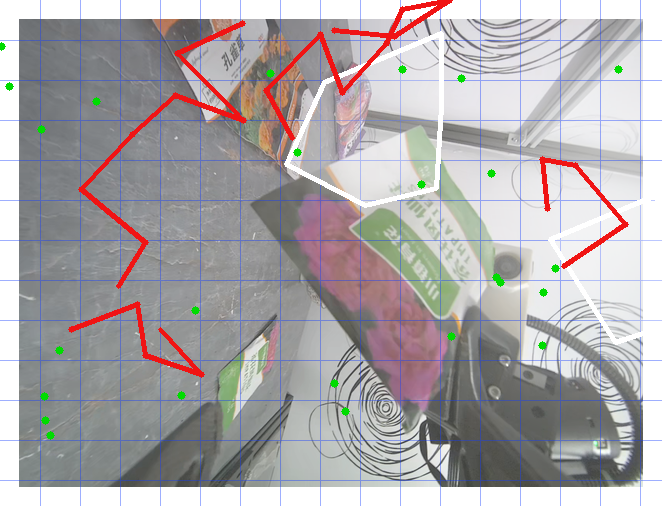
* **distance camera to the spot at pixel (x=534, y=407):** 16.1 cm
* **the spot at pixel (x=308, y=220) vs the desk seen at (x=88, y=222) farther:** The desk seen at (x=88, y=222)
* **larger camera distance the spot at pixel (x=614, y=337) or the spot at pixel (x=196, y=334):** The spot at pixel (x=614, y=337)
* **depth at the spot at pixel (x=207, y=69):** 19.9 cm
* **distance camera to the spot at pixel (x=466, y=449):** 8.5 cm
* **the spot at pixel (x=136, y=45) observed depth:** 15.7 cm
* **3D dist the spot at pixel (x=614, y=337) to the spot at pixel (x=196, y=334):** 83.4 cm
